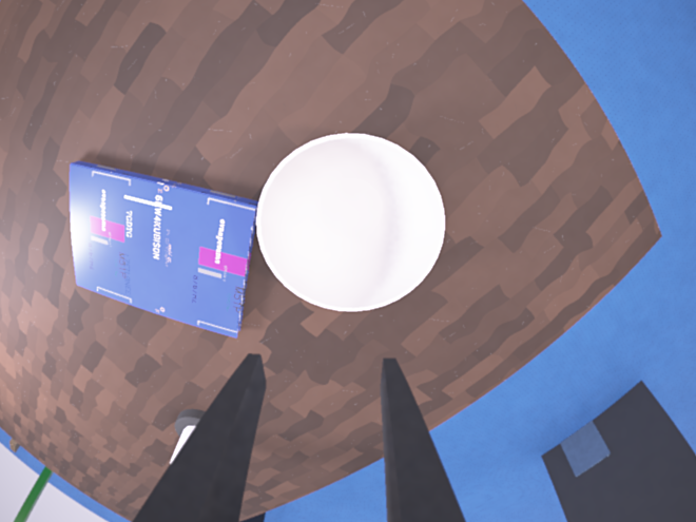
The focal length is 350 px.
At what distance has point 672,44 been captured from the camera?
2.246 feet

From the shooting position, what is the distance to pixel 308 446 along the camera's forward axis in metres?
0.48

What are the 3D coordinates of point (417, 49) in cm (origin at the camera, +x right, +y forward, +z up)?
(6.0, 26.2, 18.5)

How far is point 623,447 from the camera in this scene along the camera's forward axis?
3.884 feet

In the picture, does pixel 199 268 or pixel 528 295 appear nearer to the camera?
pixel 199 268

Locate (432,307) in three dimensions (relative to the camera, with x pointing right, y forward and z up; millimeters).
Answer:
(92, 371, -51)

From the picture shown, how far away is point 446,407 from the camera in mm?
441

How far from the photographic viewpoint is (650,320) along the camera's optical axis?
116.7 cm

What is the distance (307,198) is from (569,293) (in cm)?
32.3

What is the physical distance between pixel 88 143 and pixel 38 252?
0.20 m

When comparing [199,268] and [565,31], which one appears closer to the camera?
[199,268]

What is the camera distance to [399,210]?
31.6 cm

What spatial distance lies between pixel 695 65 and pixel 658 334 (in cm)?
123.3

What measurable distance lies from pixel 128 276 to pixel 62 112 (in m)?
0.21

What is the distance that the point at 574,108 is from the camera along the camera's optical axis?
274mm

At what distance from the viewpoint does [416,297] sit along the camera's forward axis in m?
0.37

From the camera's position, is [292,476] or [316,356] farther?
[292,476]
